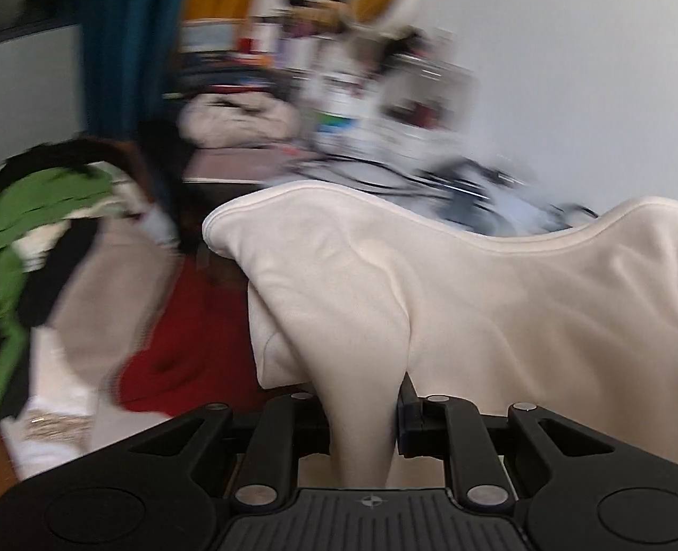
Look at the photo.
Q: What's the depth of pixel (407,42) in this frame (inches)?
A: 31.5 inches or so.
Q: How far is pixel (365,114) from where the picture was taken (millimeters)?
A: Pixel (365,114) sits about 858 millimeters away.
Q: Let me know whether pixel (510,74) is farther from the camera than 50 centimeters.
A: yes
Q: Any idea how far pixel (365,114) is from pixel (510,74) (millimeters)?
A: roughly 344 millimeters
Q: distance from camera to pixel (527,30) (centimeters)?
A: Roughly 65.8 centimeters from the viewpoint.
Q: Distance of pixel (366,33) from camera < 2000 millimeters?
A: yes
